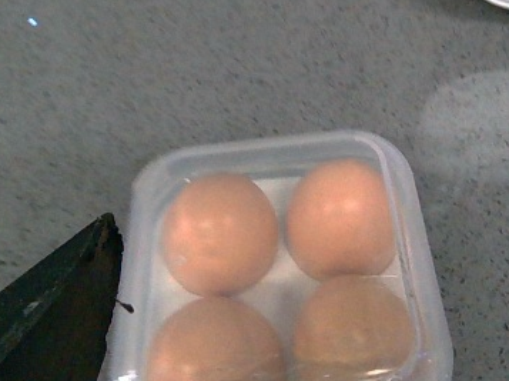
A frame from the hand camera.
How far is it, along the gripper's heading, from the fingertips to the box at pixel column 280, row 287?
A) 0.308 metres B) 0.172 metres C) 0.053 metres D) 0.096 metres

C

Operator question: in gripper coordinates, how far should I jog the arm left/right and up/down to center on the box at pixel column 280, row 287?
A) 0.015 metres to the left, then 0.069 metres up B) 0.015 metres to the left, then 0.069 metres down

B

